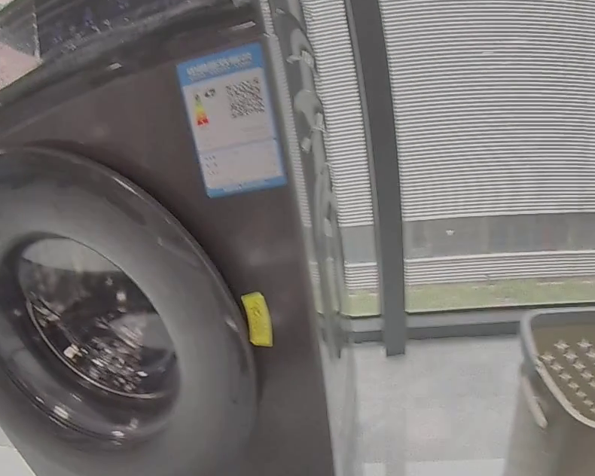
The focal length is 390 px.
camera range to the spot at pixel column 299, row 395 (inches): 15.0
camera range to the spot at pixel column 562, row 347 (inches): 21.0
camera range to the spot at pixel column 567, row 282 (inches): 42.4
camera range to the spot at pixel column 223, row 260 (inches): 13.7
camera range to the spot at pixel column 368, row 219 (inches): 41.0
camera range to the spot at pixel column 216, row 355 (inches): 15.1
